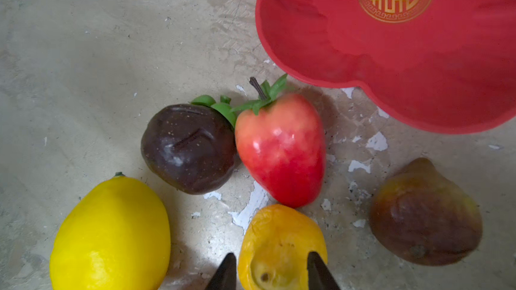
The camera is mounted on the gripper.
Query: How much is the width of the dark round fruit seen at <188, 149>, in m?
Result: ~0.058 m
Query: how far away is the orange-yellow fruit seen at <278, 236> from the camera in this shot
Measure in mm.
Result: ~111 mm
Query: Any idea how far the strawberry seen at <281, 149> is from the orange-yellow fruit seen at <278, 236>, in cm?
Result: ~4.5 cm
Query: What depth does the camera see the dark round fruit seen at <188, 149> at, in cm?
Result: ~11.6 cm
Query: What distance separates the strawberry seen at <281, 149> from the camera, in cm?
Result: ~11.8 cm
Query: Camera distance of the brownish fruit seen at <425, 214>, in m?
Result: ~0.105 m
